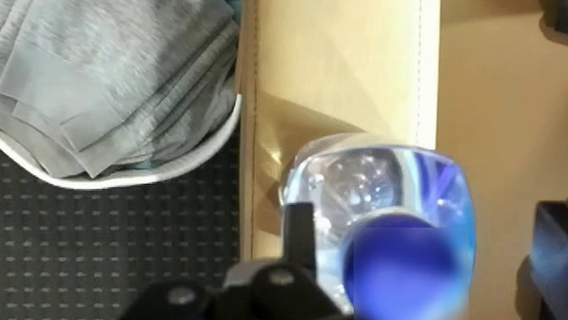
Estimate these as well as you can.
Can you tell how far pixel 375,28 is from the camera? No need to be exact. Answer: Approximately 0.33 m.
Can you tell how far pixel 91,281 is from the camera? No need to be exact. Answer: Approximately 1.04 m.
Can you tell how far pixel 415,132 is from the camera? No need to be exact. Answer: Approximately 0.34 m.
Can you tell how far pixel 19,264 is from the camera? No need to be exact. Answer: Approximately 1.04 m.
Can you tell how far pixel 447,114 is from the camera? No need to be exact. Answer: Approximately 0.57 m.
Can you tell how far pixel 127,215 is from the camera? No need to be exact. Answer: Approximately 1.03 m.
